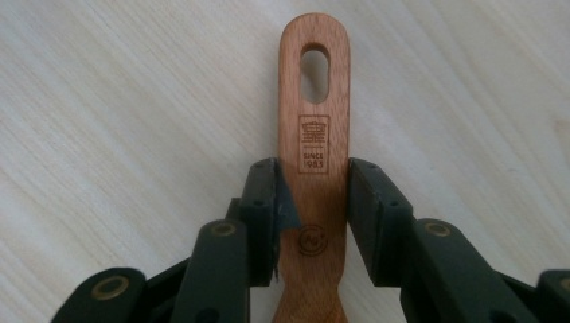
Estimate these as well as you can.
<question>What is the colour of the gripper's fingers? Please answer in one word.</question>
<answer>Black</answer>
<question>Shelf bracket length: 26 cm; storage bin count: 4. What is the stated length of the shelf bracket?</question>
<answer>The stated length of the shelf bracket is 26 cm.</answer>
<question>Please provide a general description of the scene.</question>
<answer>A black two-fingered gripper is positioned on either side of a brown handle that has a slot at its top end and markings on its face. The handle lies above a pale surface with a light wood-grain pattern.</answer>
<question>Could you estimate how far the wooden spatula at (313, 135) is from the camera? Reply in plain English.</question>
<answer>That's 0.093 m.</answer>
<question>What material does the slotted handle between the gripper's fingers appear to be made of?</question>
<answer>The handle appears to be made of wood.</answer>
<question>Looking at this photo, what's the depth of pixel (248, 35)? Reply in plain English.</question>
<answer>Its depth is about 0.123 m.</answer>
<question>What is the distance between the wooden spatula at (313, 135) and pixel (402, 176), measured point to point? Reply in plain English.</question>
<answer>approx 0.058 m</answer>
